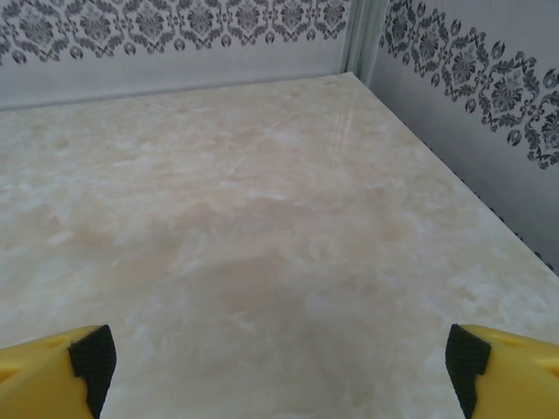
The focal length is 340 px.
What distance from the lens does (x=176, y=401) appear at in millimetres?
190

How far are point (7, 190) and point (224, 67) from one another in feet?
0.961

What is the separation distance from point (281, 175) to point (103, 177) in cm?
16.5

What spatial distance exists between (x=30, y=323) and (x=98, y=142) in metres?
0.199

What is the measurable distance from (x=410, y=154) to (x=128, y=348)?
312 millimetres

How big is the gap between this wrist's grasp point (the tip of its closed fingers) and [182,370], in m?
0.135

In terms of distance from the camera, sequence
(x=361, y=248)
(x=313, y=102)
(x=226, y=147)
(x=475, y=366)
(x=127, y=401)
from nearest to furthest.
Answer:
(x=475, y=366) < (x=127, y=401) < (x=361, y=248) < (x=226, y=147) < (x=313, y=102)

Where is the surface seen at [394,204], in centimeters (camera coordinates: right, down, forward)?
(10.3, -0.8, 30.8)

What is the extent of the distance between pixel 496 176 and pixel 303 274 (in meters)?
0.224

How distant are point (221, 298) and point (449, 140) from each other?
0.307m

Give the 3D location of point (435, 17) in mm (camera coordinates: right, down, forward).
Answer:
(170, -214, 371)

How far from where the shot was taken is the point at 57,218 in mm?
278

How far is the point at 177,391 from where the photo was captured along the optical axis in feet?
0.633

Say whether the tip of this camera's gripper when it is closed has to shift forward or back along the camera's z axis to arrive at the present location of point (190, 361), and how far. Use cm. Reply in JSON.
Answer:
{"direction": "forward", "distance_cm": 11.2}

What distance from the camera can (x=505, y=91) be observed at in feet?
1.020

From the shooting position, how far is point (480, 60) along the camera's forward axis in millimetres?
329

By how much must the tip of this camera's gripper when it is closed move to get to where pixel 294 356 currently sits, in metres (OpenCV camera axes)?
(0.009, 0.053, 0.117)

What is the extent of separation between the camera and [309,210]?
0.298 m

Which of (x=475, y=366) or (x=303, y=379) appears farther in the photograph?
(x=303, y=379)

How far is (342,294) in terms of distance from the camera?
0.794ft

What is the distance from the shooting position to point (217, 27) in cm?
43.0

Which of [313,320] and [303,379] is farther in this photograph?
[313,320]

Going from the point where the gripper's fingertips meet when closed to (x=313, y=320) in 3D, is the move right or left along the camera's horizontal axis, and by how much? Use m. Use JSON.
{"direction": "right", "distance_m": 0.022}

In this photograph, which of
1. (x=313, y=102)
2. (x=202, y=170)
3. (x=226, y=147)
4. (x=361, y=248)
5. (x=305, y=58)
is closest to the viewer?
(x=361, y=248)

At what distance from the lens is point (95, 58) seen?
410 millimetres

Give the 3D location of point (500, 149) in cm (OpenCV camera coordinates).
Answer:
(21.1, -6.1, 32.4)
